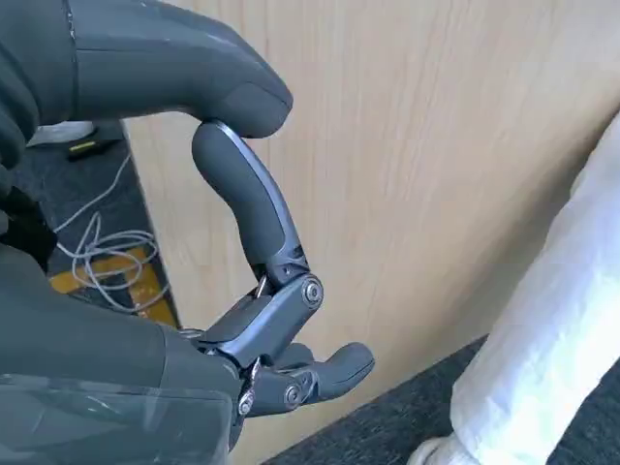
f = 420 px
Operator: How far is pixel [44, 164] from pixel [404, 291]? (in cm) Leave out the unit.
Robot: 96.4
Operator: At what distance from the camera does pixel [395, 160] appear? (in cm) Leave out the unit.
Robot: 34.5
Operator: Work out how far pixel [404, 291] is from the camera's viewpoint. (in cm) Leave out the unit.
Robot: 49.3
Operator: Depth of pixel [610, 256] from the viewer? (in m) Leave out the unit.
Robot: 0.383
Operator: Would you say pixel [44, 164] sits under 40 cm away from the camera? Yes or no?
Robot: No
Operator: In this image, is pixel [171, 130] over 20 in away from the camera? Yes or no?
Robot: No
